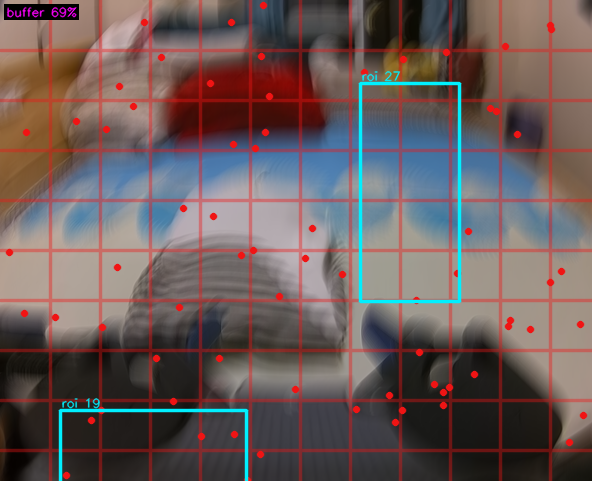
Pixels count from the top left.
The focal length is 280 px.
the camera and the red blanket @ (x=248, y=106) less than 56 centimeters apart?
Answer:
No
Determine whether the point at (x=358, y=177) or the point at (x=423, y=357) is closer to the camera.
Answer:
point at (x=423, y=357)
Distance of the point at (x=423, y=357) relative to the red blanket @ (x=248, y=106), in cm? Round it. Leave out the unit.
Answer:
95
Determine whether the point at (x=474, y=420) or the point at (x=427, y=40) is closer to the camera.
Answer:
point at (x=474, y=420)
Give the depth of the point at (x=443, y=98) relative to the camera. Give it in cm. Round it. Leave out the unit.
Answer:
118
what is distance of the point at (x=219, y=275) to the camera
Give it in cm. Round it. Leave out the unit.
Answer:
31
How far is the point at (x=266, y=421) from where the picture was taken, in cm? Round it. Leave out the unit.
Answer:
5
